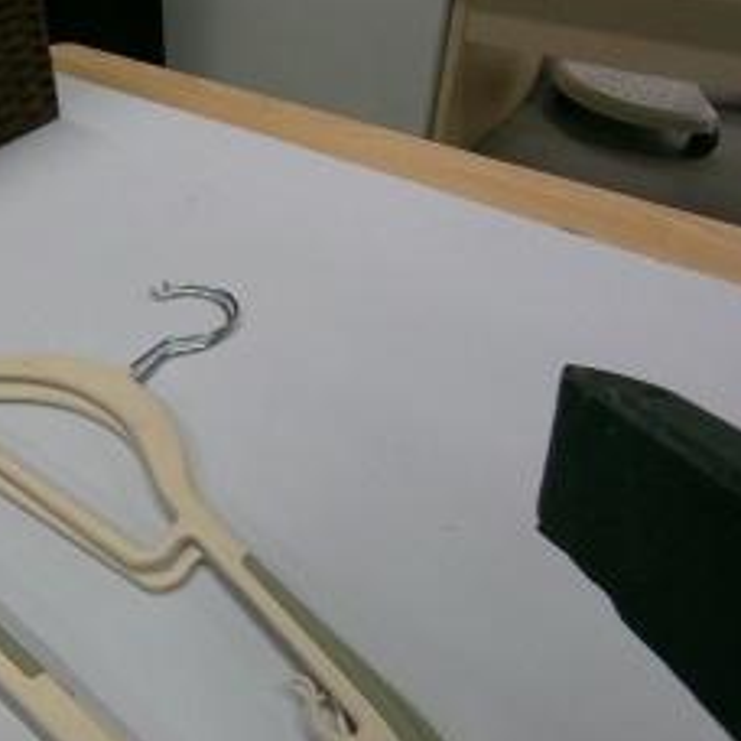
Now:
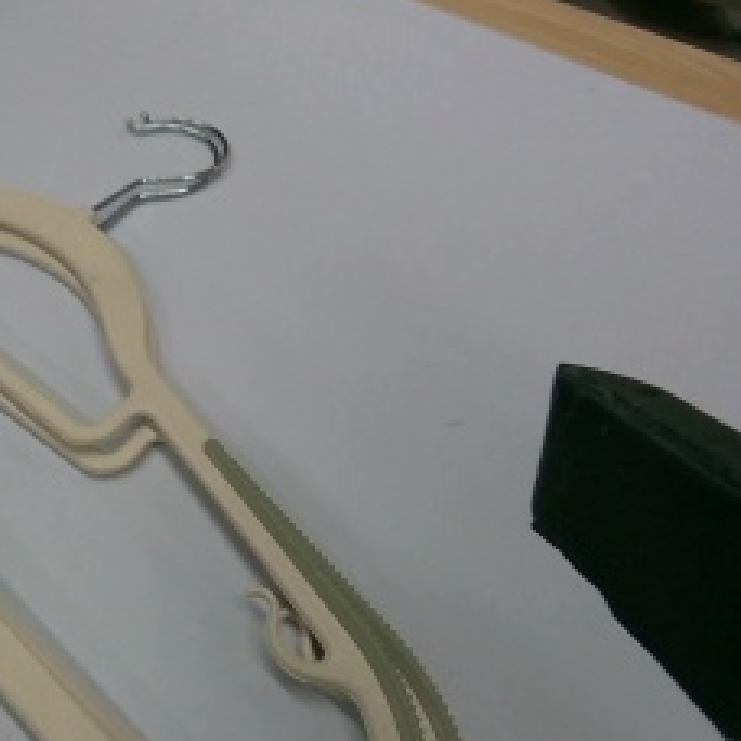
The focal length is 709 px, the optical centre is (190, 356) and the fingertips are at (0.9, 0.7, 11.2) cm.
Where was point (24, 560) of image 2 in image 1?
[100, 667]
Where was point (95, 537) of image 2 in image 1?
[158, 644]
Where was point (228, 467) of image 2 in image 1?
[264, 576]
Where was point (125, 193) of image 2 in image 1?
[155, 351]
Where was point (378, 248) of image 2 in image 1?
[372, 385]
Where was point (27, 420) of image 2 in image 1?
[92, 547]
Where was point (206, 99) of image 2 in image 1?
[215, 268]
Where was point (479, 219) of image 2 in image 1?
[453, 356]
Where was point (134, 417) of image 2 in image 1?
[182, 540]
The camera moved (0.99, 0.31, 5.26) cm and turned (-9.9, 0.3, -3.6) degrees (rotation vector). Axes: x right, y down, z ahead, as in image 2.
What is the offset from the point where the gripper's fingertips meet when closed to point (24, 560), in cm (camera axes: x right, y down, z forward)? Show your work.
In image 1: (100, 667)
Lens distortion: small
Corrected for the turn = (100, 667) rotated by (9.9, -0.3, 3.6) degrees = (87, 524)
Shift in x = 87 − 24 = 63 px
Pixels from centre = 87 − 190 = -103 px
Depth = (focal length × move right − pixels from centre × move ahead) ÷ shift = (709 × 0.99 − (-103) × 5.26) ÷ 63 = (701.91 − (-541.78)) ÷ 63 = 1243.69 ÷ 63 = 19.7 cm
Right of the camera = (x − centre x) × depth ÷ focal length = (24 − 190) × 19.7 ÷ 709 = -4.6 cm
Down from the camera = (y − centre y) × depth ÷ focal length = (560 − 356) × 19.7 ÷ 709 = 5.7 cm
From the fingertips = (right, down, depth) − fingertips = (-4.6, 5.7, 19.7) − (0.9, 0.7, 11.2) = (-5.5, 5.0, 8.5) cm
If I closed now, would that point be between the fingertips? no
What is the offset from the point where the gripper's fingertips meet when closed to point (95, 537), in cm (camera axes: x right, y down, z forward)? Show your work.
In image 1: (158, 644)
Lens distortion: small
Corrected for the turn = (158, 644) rotated by (9.9, -0.3, 3.6) degrees = (143, 507)
Shift in x = 143 − 95 = 48 px
Pixels from centre = 143 − 190 = -47 px
Depth = (focal length × move right − pixels from centre × move ahead) ÷ shift = (709 × 0.99 − (-47) × 5.26) ÷ 48 = (701.91 − (-247.22)) ÷ 48 = 949.13 ÷ 48 = 19.8 cm
Right of the camera = (x − centre x) × depth ÷ focal length = (95 − 190) × 19.8 ÷ 709 = -2.7 cm
Down from the camera = (y − centre y) × depth ÷ focal length = (537 − 356) × 19.8 ÷ 709 = 5.1 cm
From the fingertips = (right, down, depth) − fingertips = (-2.7, 5.1, 19.8) − (0.9, 0.7, 11.2) = (-3.6, 4.4, 8.6) cm
If I closed now, would that point be between the fingertips? no
